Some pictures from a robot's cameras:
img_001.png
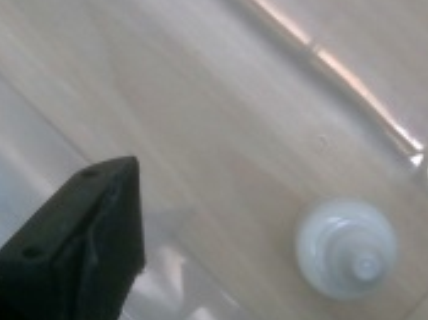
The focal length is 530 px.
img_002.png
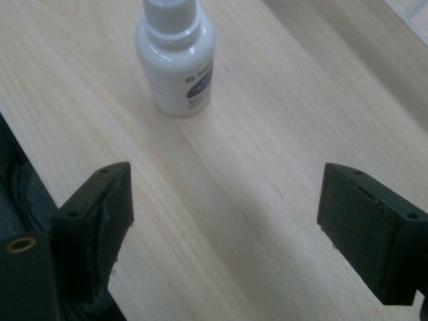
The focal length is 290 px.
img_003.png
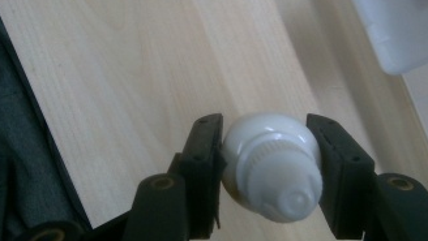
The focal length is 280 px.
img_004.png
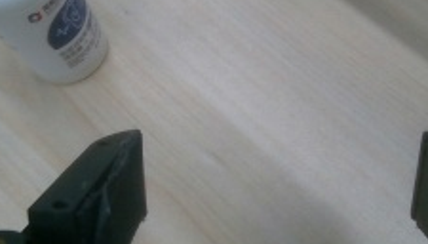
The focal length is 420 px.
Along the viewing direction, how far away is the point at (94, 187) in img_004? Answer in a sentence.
It's roughly 7.4 cm from the lens.
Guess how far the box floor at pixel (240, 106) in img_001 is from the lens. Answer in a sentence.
It's about 21.8 cm away.
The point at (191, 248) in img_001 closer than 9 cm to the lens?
no
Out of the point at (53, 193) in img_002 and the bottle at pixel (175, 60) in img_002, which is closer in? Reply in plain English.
The bottle at pixel (175, 60) in img_002, by the look of it.
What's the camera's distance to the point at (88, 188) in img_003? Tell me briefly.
Estimated at 17.6 cm.
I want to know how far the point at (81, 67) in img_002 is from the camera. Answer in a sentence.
Its depth is about 15.3 cm.
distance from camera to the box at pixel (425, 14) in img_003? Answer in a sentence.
It's 10.2 cm away.
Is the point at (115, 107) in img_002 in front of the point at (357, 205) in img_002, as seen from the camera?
no
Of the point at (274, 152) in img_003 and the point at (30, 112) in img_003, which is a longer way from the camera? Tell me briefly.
the point at (30, 112) in img_003
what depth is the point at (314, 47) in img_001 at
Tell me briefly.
21.6 cm, roughly.
